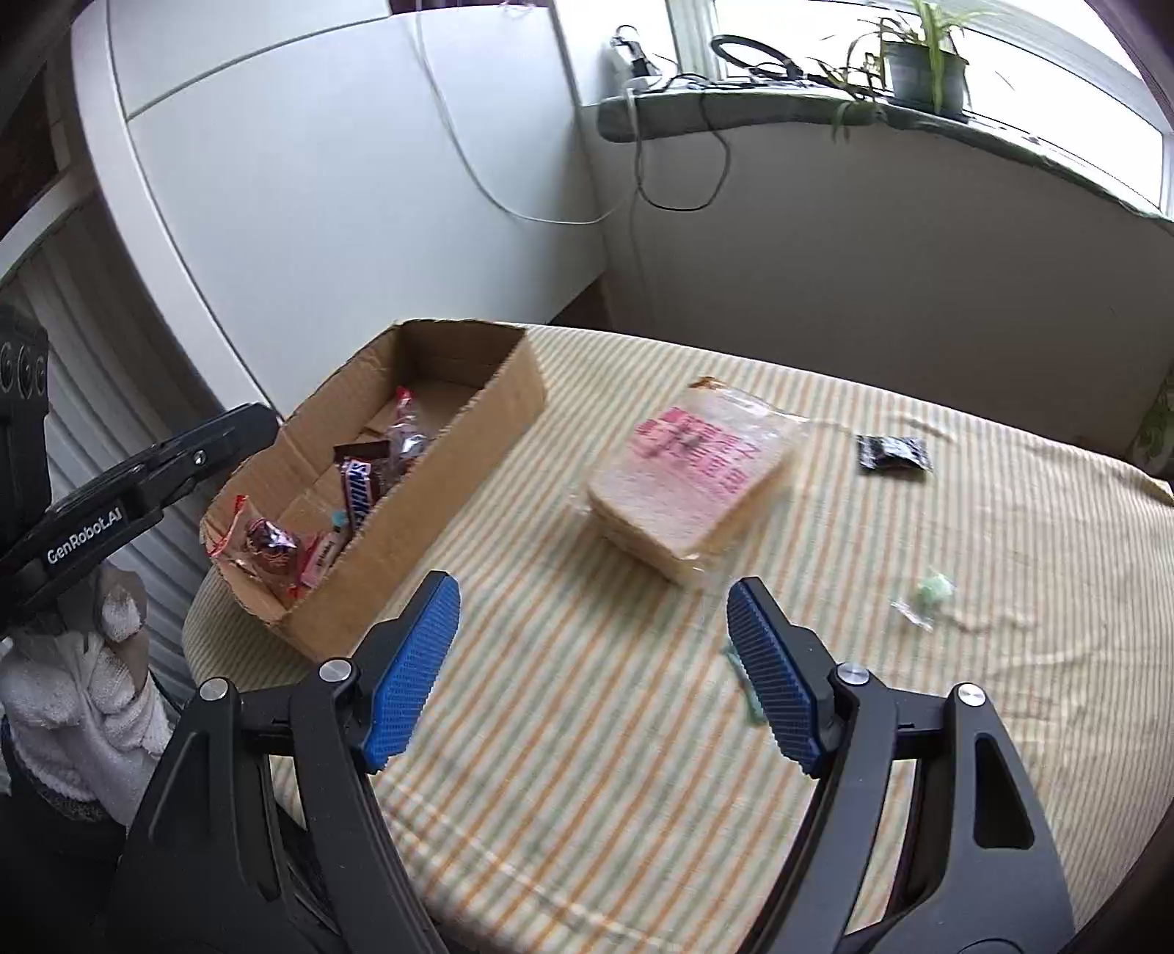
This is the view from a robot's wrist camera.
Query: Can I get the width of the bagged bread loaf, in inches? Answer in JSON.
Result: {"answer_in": 4.4}
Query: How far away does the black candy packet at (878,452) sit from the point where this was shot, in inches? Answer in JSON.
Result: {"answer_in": 9.8}
